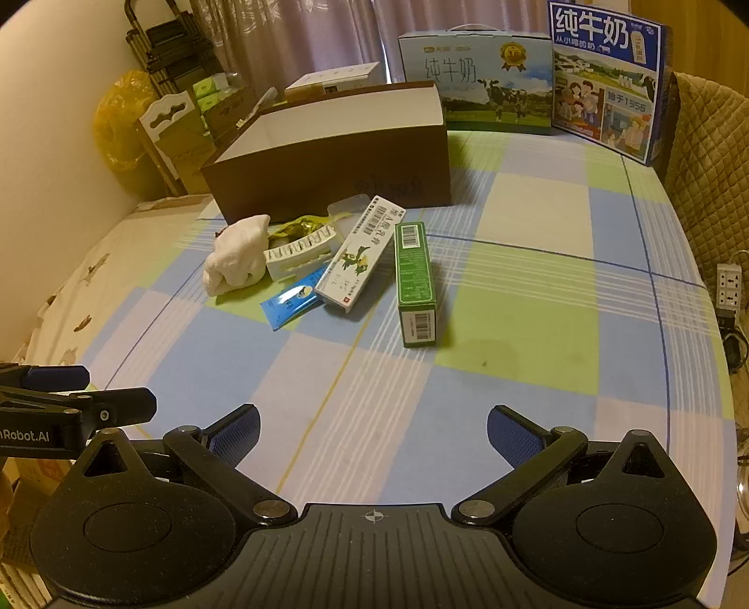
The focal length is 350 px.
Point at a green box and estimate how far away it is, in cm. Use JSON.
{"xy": [417, 299], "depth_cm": 27.3}
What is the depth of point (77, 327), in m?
0.937
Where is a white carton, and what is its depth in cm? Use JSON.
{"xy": [349, 269], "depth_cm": 33.7}
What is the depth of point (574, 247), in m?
0.355
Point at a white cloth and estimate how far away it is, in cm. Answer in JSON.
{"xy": [235, 265], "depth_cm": 36.8}
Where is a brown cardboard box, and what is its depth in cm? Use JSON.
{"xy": [300, 157], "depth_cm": 40.0}
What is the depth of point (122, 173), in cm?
129.2
